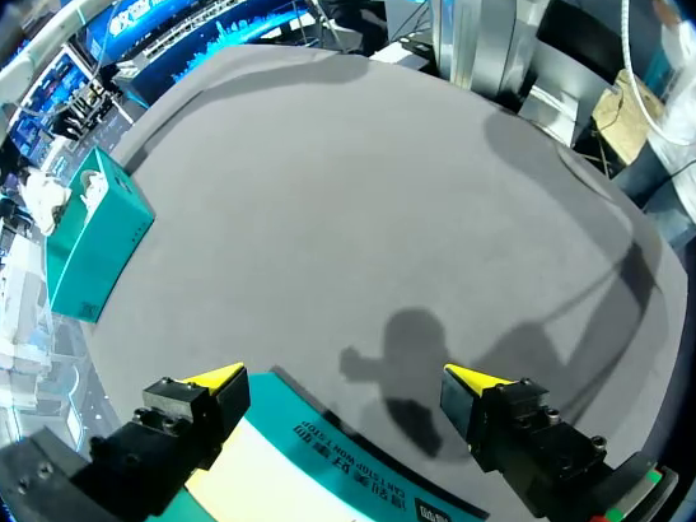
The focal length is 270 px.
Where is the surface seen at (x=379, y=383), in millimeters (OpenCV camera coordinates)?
(37, 145, 295)

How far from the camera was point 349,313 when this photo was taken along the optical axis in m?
0.33

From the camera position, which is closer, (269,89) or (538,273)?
(538,273)

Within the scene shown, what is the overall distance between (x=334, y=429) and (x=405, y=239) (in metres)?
0.26

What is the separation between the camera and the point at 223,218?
1.367 feet

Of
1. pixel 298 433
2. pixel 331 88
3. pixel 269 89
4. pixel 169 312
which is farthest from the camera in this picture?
pixel 269 89

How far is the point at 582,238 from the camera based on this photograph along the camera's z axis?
0.30 metres

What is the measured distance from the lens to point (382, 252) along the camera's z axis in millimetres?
350

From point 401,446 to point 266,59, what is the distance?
94.8 centimetres

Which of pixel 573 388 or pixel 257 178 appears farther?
pixel 257 178

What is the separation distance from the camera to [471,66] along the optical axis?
594 millimetres

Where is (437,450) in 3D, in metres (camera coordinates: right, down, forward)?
(0.106, 0.227, 0.253)

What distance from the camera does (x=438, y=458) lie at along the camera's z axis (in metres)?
0.25

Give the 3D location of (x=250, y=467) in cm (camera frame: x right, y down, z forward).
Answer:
(-13.5, 27.2, 26.2)

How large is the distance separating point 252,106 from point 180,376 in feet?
1.86

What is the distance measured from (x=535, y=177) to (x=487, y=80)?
53.5 cm

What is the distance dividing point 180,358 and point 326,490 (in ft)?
1.05

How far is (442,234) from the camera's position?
344mm

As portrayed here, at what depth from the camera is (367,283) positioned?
33.9 centimetres

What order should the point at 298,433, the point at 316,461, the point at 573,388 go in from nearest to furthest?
the point at 316,461 < the point at 298,433 < the point at 573,388

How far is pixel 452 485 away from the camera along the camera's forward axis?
0.755ft

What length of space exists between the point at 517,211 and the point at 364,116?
0.31 metres

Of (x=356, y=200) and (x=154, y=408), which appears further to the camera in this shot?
(x=356, y=200)
